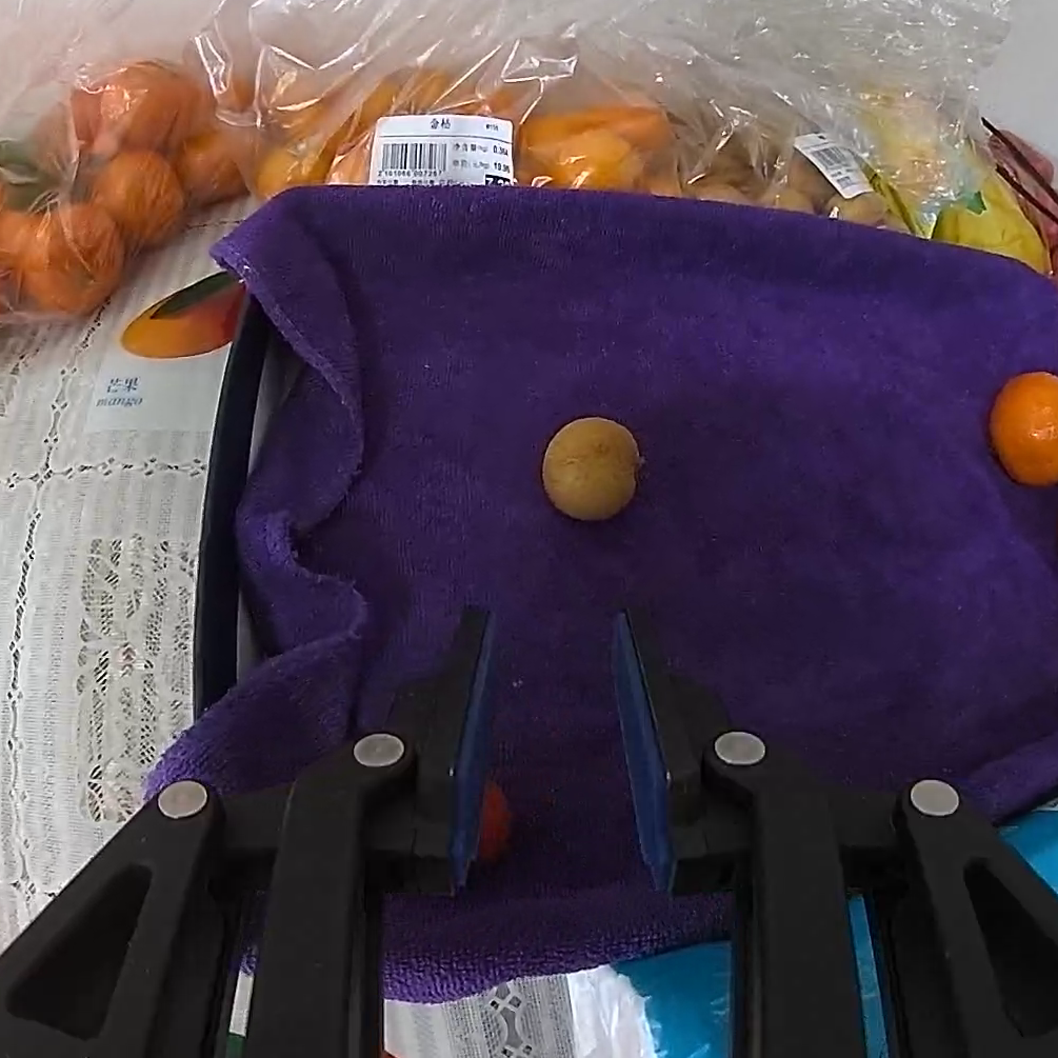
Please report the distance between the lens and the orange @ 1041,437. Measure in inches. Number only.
7.5
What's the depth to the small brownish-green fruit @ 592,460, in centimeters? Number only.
16.1
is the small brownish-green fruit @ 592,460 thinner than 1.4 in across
yes
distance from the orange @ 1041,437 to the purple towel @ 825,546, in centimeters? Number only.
10.4
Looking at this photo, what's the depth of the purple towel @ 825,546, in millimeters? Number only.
182
